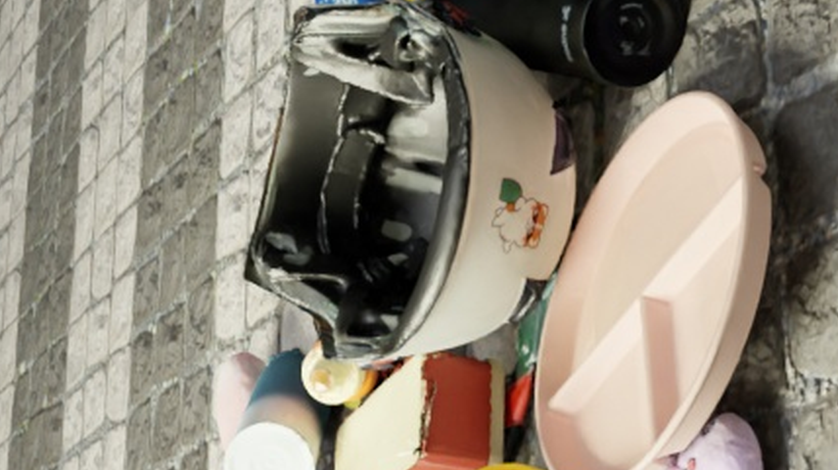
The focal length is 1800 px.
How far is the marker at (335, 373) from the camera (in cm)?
142.6
